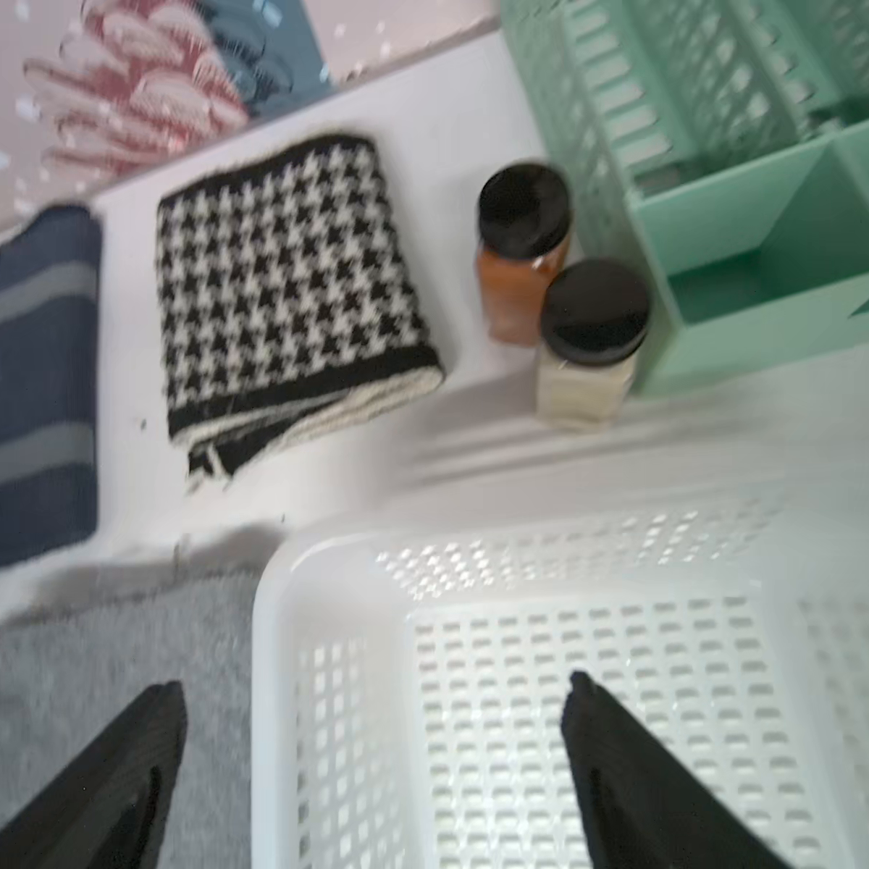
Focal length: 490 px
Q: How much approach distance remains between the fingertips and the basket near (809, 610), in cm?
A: 10.7cm
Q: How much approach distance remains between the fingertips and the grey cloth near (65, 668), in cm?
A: 14.3cm
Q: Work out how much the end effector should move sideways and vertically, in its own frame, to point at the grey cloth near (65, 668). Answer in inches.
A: Left 7.4in; down 6.6in
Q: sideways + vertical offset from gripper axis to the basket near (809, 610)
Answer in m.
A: Right 0.205m; down 0.084m
